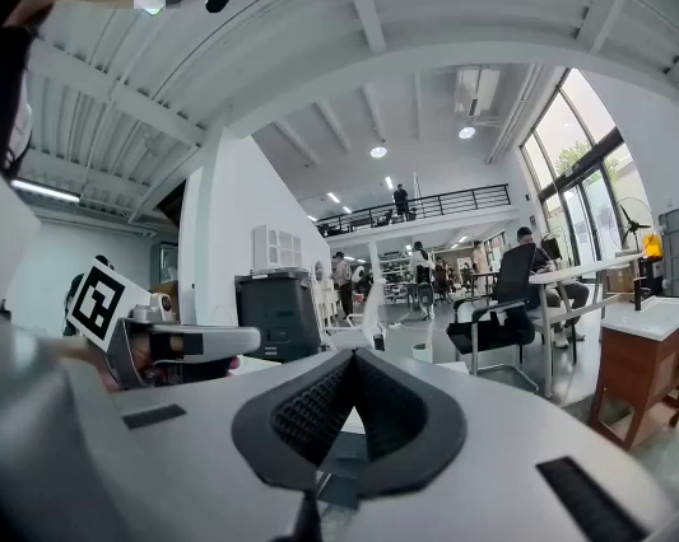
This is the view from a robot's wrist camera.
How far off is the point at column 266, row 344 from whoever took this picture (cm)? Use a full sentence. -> The camera sees the point at column 266, row 344 at a depth of 140 centimetres.
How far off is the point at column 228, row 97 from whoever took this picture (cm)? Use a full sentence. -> The camera sees the point at column 228, row 97 at a depth of 127 centimetres.
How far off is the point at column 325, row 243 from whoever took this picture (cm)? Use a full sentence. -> The camera sees the point at column 325, row 243 at a depth of 530 centimetres.
